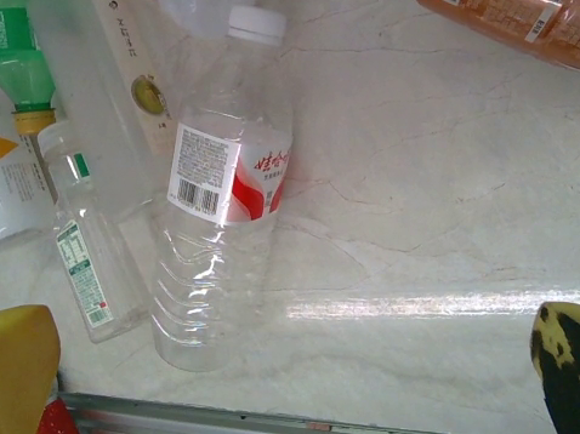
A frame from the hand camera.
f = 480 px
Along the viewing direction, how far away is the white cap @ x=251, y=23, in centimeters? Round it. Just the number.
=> 26
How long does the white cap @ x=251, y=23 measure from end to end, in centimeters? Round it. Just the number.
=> 3
